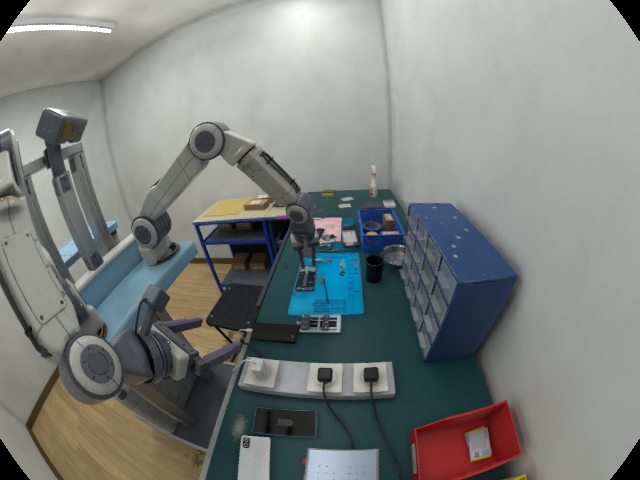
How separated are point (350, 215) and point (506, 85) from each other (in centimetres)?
110.9

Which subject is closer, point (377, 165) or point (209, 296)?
point (377, 165)

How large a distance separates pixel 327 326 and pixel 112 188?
2904mm

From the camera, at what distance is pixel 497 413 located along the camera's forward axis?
29.1 cm

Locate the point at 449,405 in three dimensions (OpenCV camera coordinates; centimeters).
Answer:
(31.8, 40.6, 38.8)

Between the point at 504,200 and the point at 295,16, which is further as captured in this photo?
the point at 295,16

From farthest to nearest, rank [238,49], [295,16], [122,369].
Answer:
[238,49], [295,16], [122,369]

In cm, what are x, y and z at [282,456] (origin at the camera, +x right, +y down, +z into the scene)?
(-8.3, 47.7, 33.3)

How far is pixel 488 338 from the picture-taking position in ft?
1.51

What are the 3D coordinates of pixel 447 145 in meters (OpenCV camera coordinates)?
(0.472, -0.350, 0.698)

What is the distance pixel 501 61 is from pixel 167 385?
166.7cm

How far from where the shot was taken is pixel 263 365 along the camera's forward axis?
0.49m

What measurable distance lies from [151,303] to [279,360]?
1.442 feet

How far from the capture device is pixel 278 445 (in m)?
0.36

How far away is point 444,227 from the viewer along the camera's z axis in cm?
54.4

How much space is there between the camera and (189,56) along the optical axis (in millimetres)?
1288

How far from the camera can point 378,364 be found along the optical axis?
499 mm

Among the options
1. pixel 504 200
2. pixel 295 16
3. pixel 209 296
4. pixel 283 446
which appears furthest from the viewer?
pixel 209 296

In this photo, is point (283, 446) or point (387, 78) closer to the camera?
point (283, 446)

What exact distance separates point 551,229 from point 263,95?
6.163ft

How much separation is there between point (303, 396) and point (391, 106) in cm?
180.5

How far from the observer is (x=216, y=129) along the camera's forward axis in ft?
1.41

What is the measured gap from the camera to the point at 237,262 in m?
1.99
